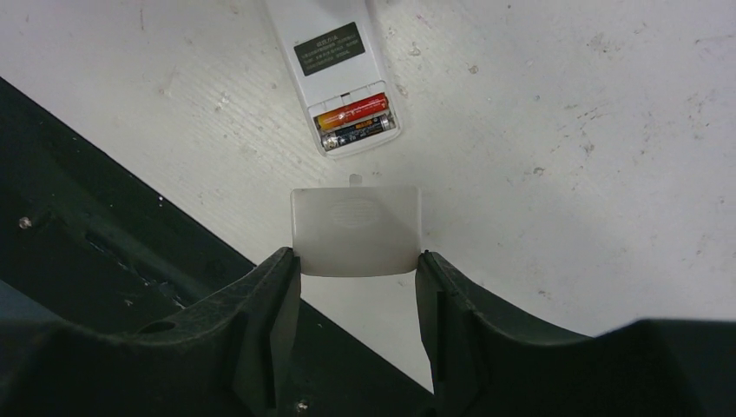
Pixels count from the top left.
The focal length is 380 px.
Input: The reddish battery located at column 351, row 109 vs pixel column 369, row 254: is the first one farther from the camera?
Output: Yes.
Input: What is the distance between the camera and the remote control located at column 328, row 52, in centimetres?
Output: 21.1 centimetres.
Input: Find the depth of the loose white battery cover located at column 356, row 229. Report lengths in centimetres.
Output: 14.1 centimetres.
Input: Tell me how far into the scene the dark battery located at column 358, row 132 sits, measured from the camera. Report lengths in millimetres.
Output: 228 millimetres.
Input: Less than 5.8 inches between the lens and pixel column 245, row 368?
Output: Yes.
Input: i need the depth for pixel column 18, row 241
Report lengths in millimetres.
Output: 267 millimetres.
